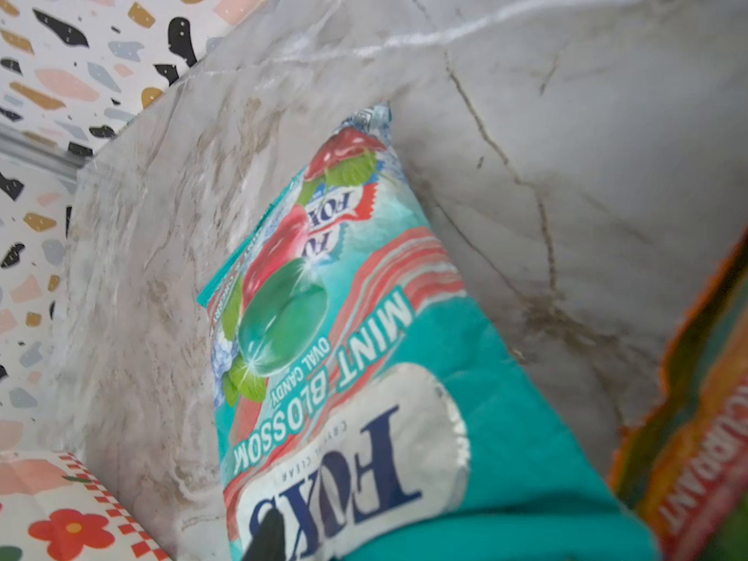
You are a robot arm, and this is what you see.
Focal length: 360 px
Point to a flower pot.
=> No flower pot in view.
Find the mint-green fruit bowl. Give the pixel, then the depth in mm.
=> Mint-green fruit bowl not visible.
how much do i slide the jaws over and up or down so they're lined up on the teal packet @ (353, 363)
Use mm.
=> 7 right / 33 up
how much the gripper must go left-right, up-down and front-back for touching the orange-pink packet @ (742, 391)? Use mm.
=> 68 right / 52 up / 15 back
